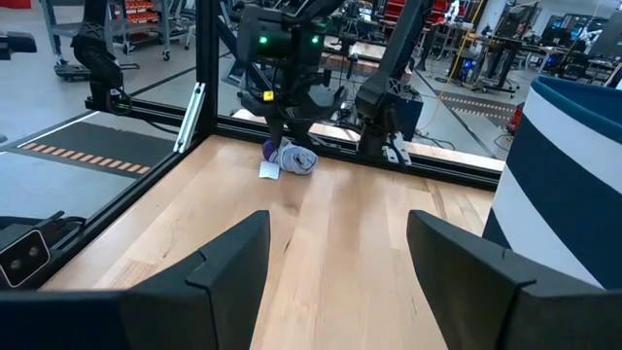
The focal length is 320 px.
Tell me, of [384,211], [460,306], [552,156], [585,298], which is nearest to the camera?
[585,298]

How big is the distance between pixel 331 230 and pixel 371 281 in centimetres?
10.1

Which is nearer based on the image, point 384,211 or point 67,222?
point 67,222

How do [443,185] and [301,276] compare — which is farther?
[443,185]

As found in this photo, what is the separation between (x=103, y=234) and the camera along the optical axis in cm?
39.2

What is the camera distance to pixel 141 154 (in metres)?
2.118

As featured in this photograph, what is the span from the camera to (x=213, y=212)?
1.517ft

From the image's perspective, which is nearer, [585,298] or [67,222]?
[585,298]

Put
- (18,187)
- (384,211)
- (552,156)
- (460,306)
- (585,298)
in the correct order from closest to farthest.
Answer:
(585,298)
(460,306)
(552,156)
(384,211)
(18,187)

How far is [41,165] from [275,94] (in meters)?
2.053

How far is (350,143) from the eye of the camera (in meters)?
0.705

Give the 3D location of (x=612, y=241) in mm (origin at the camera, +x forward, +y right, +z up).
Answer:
(221, 214, -47)

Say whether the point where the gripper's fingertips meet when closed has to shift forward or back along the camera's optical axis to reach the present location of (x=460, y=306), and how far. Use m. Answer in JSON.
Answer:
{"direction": "back", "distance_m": 0.034}

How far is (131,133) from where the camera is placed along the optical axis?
2.344 metres

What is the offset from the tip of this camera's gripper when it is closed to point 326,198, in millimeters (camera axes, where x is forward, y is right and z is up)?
(432, 16, -22)

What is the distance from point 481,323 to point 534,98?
1.163 feet

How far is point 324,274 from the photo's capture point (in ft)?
1.295

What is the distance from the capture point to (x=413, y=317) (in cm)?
36.0

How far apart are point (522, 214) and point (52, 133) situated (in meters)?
2.763

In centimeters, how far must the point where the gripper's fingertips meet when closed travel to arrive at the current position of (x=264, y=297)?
27.7

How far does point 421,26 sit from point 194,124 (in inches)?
18.49

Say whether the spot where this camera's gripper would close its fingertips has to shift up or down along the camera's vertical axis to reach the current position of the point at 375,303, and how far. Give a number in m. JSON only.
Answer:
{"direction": "down", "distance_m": 0.132}

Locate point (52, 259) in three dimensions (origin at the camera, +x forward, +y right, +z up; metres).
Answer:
(0.331, -0.274, -0.089)

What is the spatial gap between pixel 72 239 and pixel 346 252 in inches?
13.26

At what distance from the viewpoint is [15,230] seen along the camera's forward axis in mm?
300

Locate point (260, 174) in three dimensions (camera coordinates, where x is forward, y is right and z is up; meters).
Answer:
(0.572, -0.090, 0.002)

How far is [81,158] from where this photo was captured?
1.960 meters
